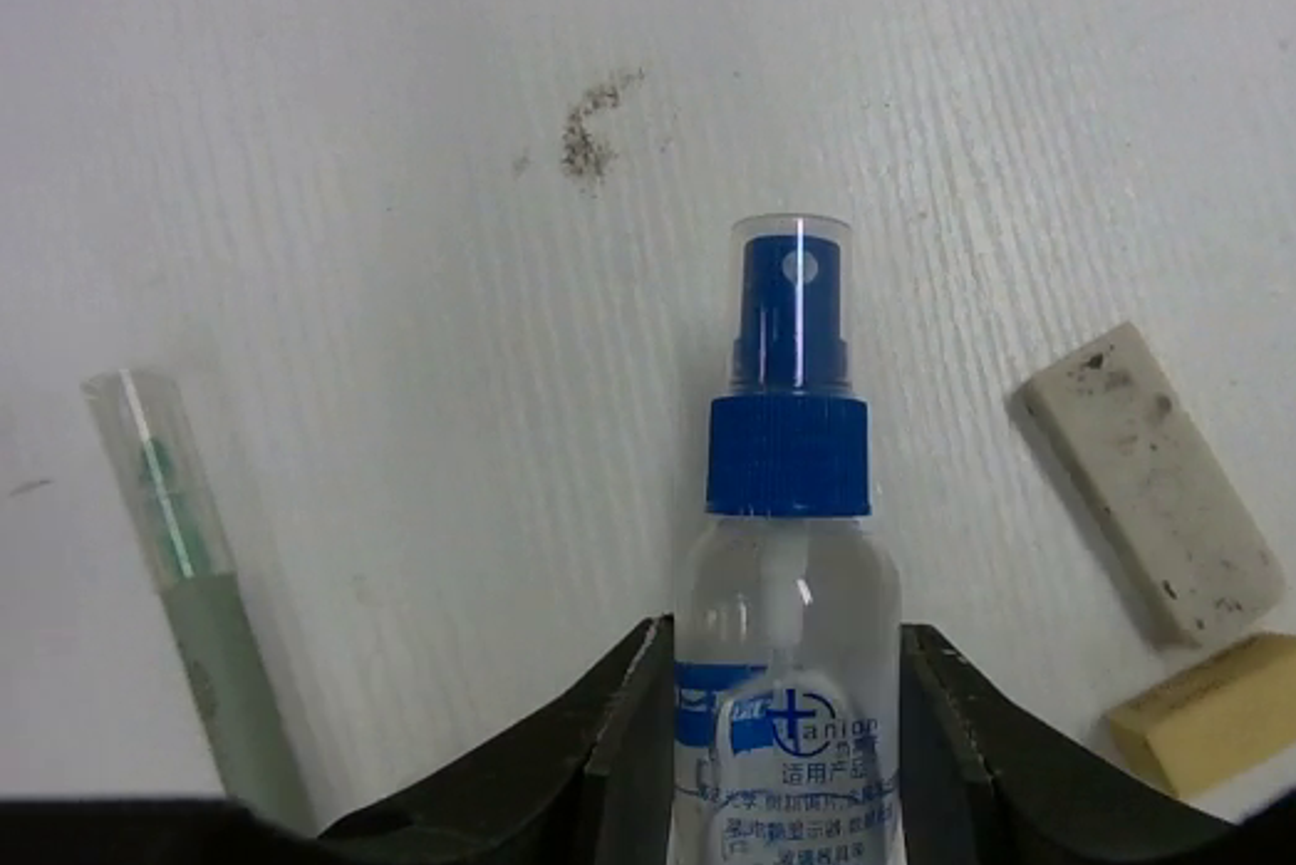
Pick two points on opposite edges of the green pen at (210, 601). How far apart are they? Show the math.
Actual size ≈ 1.2 cm
Endpoints: (169, 616), (239, 591)
Size in the image = √((239 - 169)² + (616 - 591)²) = 74 px
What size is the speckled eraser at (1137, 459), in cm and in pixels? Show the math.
Actual size ≈ 5.4 cm
Endpoints: (1074, 355), (1241, 630)
Size in the image = √((1241 - 1074)² + (630 - 355)²) = 322 px
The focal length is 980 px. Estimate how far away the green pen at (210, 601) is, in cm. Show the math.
Distance from the camera = focal length · actual size / size in the image = 980 · 1.2 / 74 = 15.9 cm
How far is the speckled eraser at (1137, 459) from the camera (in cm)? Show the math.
Distance from the camera = focal length · actual size / size in the image = 980 · 5.4 / 322 = 16.4 cm
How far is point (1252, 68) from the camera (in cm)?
17.8
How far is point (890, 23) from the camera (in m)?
0.178
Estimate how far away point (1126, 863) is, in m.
0.044
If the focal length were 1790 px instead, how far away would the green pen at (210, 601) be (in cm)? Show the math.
Distance from the camera = focal length · actual size / size in the image = 1790 · 1.2 / 74 = 29.0 cm
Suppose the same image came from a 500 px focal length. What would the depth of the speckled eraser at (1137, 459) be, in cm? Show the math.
Distance from the camera = focal length · actual size / size in the image = 500 · 5.4 / 322 = 8.4 cm
